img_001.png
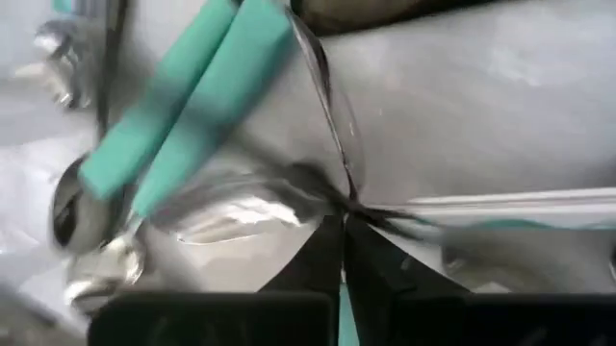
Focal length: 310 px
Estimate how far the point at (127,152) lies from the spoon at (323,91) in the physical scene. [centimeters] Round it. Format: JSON {"estimate_cm": 9}
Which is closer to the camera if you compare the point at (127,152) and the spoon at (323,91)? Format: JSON {"estimate": "spoon at (323,91)"}
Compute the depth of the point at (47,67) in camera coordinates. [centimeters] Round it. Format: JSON {"estimate_cm": 13}
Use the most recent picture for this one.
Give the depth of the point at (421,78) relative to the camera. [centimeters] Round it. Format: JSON {"estimate_cm": 10}
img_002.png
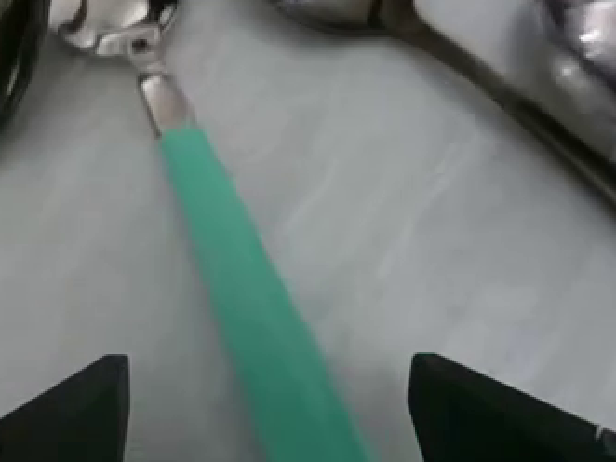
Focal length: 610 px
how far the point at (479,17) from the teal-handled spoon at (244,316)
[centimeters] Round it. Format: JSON {"estimate_cm": 9}
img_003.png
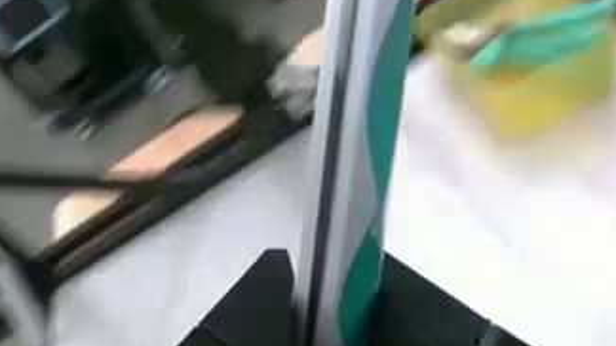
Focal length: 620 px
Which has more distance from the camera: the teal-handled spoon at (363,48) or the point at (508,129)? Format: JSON {"estimate": "point at (508,129)"}
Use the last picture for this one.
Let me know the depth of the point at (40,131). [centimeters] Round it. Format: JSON {"estimate_cm": 317}
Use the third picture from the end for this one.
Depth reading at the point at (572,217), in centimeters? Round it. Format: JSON {"estimate_cm": 10}
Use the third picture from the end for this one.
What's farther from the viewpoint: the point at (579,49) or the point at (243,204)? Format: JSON {"estimate": "point at (243,204)"}
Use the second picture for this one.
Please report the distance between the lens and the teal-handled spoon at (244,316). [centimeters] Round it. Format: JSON {"estimate_cm": 12}
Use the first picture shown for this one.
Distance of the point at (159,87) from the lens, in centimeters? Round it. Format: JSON {"estimate_cm": 12}
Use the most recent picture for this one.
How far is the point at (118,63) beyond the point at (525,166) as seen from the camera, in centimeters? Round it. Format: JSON {"estimate_cm": 232}
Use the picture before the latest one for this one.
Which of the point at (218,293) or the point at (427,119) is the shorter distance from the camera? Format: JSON {"estimate": "point at (218,293)"}
